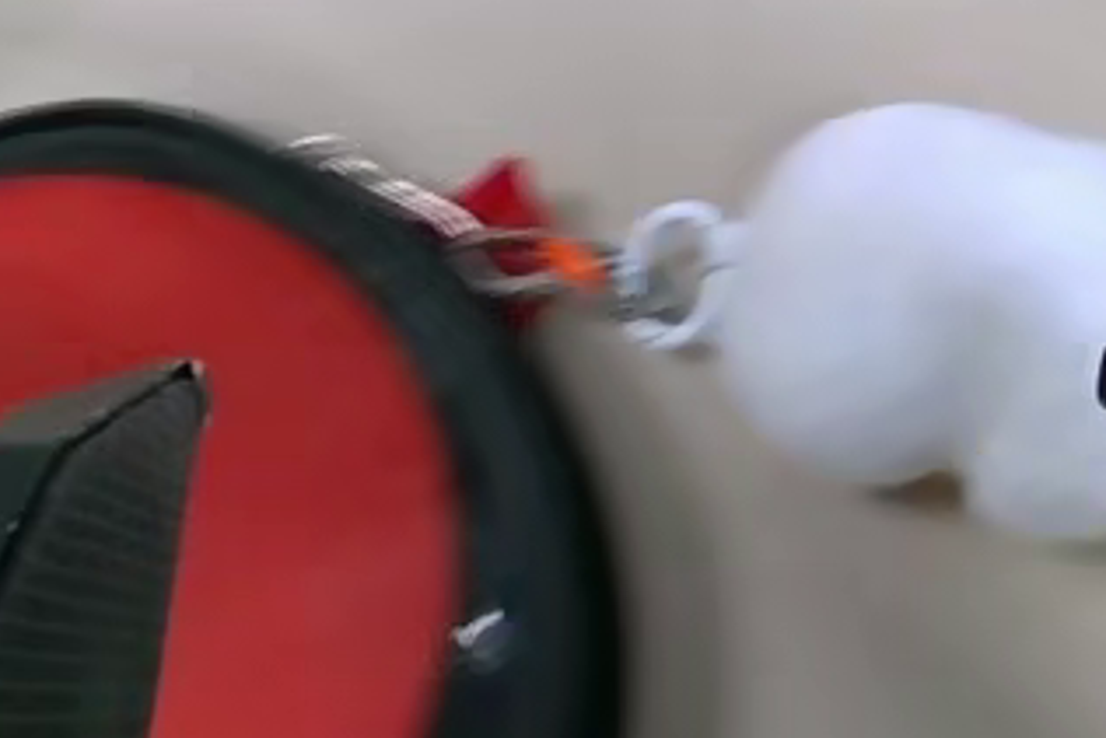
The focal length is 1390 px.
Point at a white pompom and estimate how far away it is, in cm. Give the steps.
Position in the image: (936, 260)
Opposite edges: (950, 470), (1049, 135)
Size in the image = √((1049 − 950)² + (470 − 135)²) = 349 px
True size ≈ 4.4 cm
Distance = focal length × true size ÷ size in the image = 1390 × 4.4 ÷ 349 = 17.5 cm
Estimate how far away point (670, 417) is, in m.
0.21
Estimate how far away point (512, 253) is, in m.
0.21
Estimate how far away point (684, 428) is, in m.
0.20
